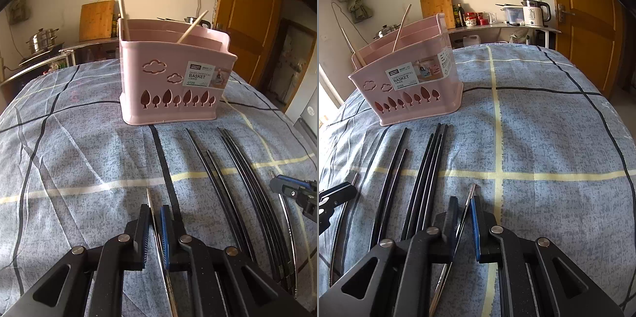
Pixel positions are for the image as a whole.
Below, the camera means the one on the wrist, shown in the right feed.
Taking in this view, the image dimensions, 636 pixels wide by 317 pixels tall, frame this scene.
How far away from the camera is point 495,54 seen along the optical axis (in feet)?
1.091

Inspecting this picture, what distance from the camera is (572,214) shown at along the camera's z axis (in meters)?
0.106

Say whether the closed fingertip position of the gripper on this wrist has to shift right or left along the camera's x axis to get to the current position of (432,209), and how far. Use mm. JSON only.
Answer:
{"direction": "left", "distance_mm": 29}

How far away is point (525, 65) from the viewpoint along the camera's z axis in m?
0.272

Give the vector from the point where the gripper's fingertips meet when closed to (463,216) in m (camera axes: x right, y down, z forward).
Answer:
(0.000, 0.007, -0.009)

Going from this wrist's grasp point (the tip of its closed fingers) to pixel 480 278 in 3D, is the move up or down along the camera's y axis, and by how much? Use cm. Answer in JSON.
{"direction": "down", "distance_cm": 5.0}

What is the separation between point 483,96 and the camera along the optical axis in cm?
21.1

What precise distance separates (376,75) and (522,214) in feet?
0.759

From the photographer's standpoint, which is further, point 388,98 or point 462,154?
point 388,98

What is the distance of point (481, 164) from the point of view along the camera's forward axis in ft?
0.478

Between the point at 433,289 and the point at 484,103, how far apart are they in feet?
0.723

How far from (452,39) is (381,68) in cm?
141.0

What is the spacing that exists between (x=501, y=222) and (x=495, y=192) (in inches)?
1.04

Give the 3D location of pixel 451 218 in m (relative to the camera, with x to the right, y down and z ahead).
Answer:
(-0.017, 0.039, 0.091)

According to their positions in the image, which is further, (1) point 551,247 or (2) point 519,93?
(2) point 519,93

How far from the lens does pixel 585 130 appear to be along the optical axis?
15.2cm

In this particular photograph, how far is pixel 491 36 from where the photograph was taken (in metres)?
1.116

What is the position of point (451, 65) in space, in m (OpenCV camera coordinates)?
(-0.034, -0.132, 0.182)

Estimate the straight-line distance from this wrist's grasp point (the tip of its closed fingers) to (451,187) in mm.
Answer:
20

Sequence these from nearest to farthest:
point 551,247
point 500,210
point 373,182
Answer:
point 551,247 → point 500,210 → point 373,182

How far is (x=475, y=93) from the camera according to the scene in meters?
0.220

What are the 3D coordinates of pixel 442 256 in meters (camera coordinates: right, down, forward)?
(-0.016, 0.049, 0.062)

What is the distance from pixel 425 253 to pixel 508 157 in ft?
0.367

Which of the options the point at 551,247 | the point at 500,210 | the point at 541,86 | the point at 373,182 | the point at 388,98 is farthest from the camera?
the point at 541,86

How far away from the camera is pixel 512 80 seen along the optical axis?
23.3cm

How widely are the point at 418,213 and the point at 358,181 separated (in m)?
0.110

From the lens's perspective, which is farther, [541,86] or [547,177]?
[541,86]
